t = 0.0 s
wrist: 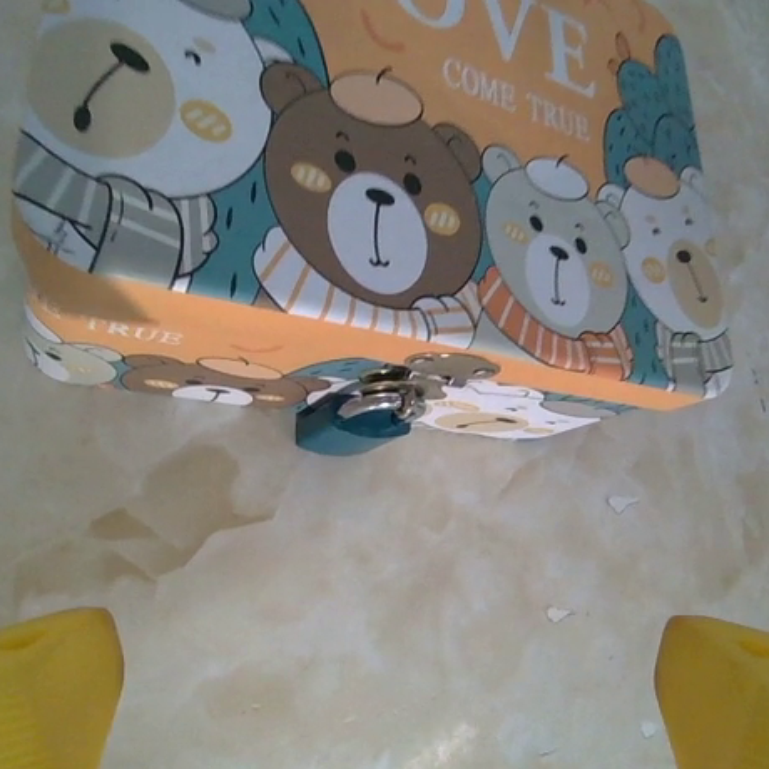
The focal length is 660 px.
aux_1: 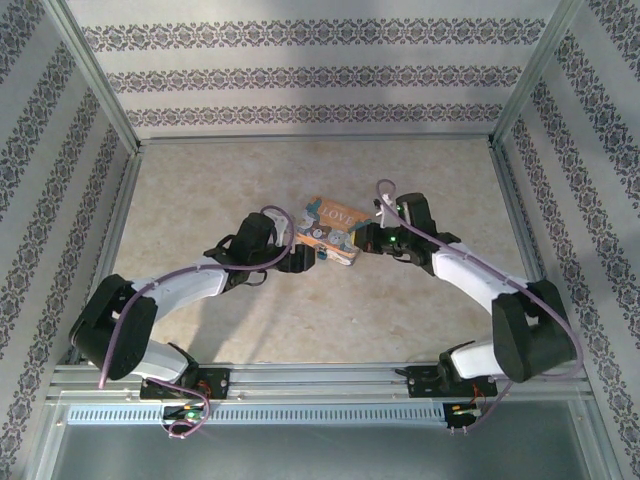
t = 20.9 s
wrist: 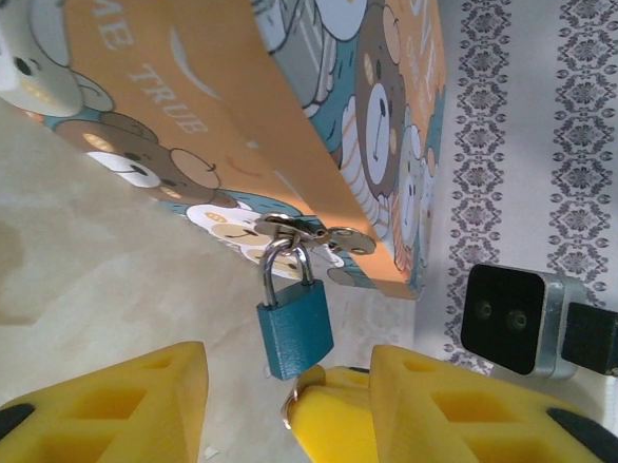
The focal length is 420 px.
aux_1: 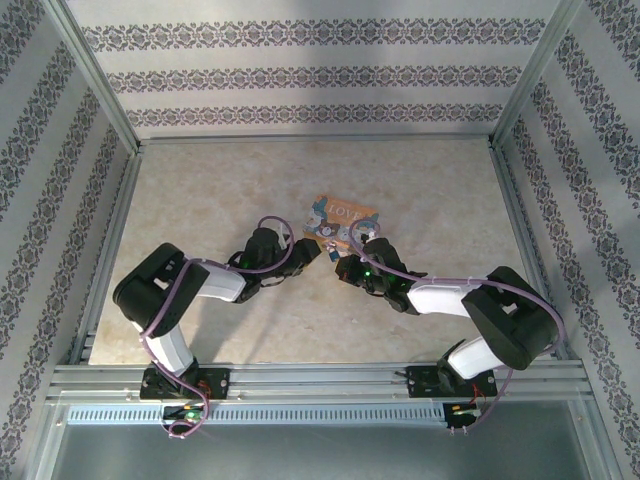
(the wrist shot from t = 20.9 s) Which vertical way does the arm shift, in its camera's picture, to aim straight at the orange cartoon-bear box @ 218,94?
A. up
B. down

A.

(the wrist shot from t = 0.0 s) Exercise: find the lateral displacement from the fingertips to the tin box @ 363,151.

left by 5 mm

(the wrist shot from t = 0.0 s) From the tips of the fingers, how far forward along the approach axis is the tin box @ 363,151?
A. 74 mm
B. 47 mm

A.

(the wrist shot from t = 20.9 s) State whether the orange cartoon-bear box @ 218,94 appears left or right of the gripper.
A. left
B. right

A.

